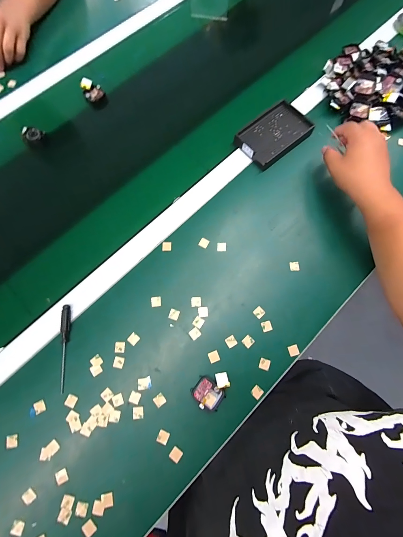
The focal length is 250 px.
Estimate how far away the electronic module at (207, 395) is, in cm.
37.0
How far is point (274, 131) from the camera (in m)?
0.478
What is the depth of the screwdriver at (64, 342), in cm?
38.6
